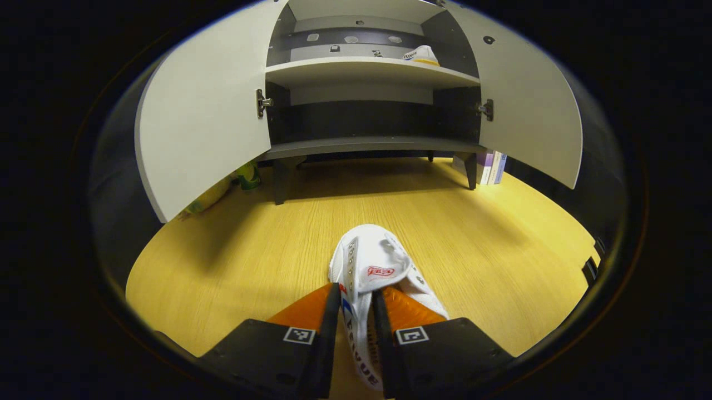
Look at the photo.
From this vantage point, how far off is the cabinet shelf at (345, 69)? (Unit: inches) Just the number.
=> 10.9
How far does the camera sit from the floor at (222, 261)? (Unit: inches) Just the number.
=> 8.2
Distance between the cabinet shelf at (345, 69) and the floor at (222, 261) please
(Unit: inches) Just the number.
=> 18.4
What's the depth of point (204, 185) in this frame? (Unit: inches) Just the number.
=> 5.0
What's the distance to point (261, 98) from the camera position? (Unit: inches) Just the number.
=> 8.7
What's the spatial distance between point (469, 303) and point (343, 168)? (Unit: inches) Just the number.
=> 19.3
